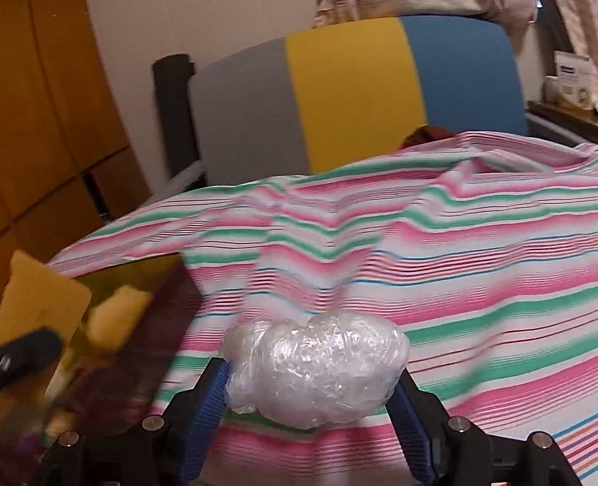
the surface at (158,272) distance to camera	11.0 inches
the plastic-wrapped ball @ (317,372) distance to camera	3.6 inches
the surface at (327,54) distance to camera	32.1 inches
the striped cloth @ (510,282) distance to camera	7.8 inches
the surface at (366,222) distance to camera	12.7 inches
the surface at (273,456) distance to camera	5.3 inches
